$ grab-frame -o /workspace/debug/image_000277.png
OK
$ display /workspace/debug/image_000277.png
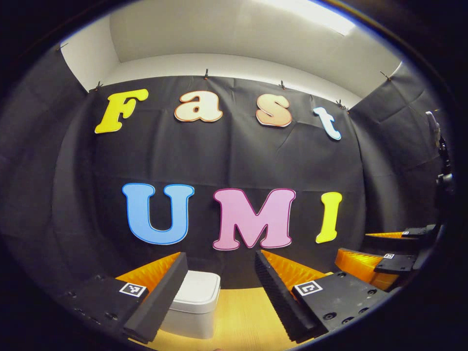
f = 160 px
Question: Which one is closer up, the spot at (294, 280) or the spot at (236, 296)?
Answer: the spot at (294, 280)

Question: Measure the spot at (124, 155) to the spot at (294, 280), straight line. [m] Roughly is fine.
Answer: approximately 0.78 m

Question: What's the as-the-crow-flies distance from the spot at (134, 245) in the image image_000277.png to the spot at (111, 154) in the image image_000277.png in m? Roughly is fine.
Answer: approximately 0.52 m

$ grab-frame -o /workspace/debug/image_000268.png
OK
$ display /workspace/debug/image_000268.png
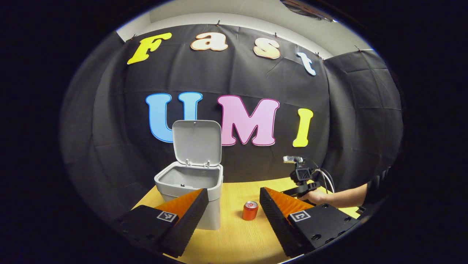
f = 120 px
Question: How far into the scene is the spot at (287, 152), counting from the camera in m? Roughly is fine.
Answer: approximately 0.74 m

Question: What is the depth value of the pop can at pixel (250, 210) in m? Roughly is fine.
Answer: approximately 0.39 m

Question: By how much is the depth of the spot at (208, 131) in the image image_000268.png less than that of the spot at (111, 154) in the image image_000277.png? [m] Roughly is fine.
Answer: 0.16 m

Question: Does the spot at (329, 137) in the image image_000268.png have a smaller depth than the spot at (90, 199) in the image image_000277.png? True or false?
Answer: false

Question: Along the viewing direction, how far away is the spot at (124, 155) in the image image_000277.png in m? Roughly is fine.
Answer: approximately 0.59 m

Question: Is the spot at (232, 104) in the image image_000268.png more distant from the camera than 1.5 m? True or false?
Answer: false

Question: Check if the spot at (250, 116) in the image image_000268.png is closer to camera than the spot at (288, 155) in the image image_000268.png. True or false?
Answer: true

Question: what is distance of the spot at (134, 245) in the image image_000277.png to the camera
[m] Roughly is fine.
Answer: approximately 0.56 m

